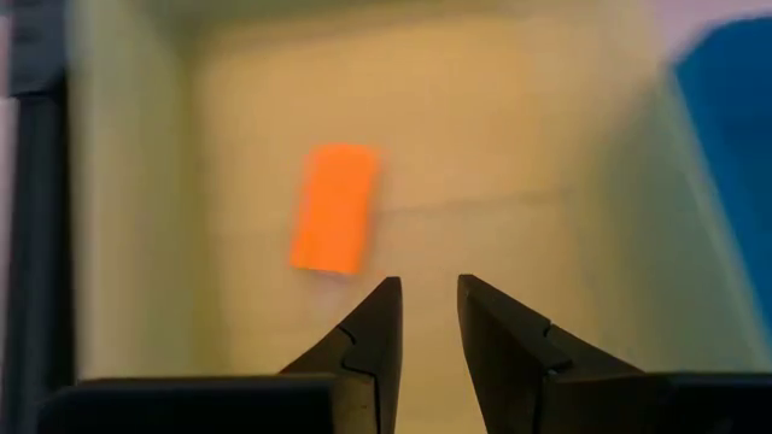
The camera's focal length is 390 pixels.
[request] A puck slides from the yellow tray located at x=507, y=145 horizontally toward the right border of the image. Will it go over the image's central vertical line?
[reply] no
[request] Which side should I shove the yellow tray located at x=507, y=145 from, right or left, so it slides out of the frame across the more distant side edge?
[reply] right
